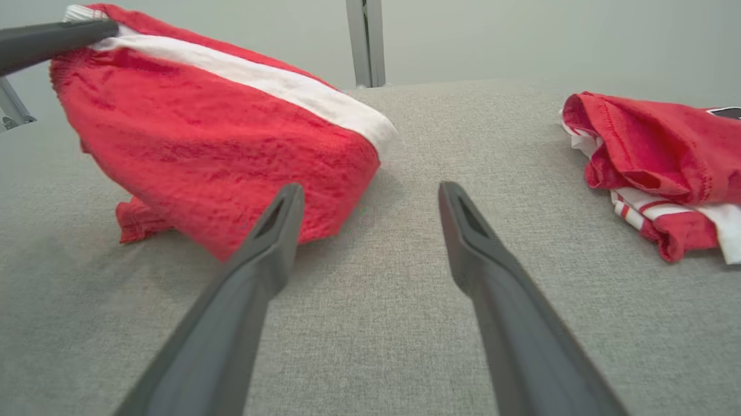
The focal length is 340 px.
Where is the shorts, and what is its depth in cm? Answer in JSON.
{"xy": [212, 125], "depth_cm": 19.8}
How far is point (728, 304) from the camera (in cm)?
18.4
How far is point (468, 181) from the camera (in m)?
0.282
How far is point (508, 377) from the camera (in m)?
0.061
